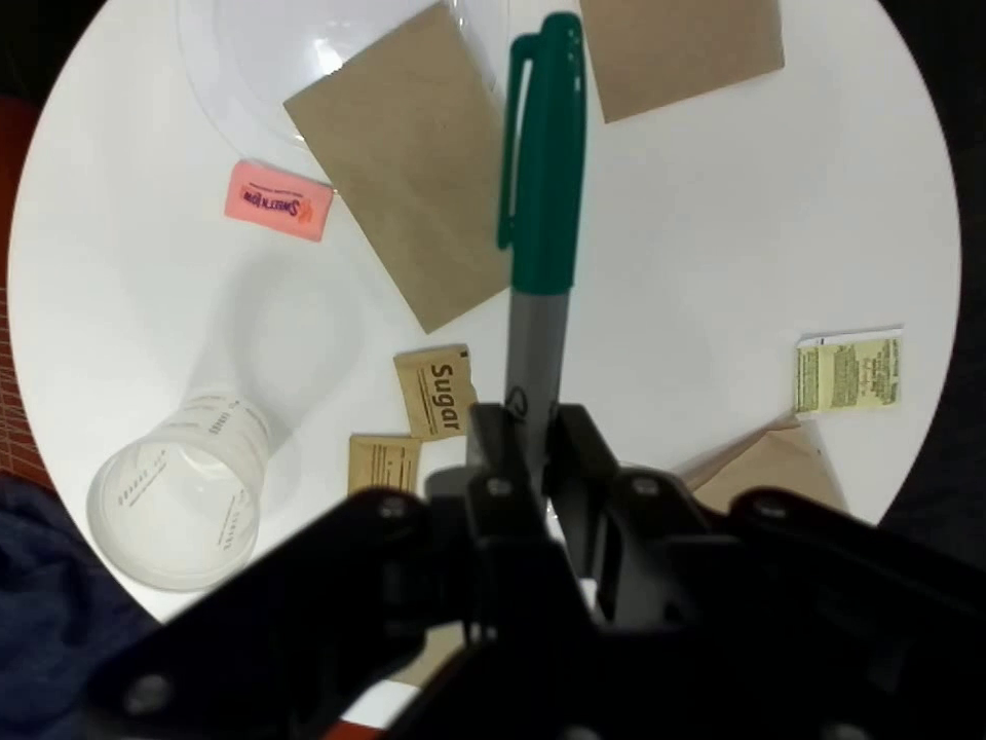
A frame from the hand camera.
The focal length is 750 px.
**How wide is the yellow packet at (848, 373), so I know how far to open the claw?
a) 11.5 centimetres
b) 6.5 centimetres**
b

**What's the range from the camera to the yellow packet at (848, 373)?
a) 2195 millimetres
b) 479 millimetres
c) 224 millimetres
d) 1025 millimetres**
b

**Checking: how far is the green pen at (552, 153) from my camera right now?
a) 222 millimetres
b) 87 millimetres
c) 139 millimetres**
c

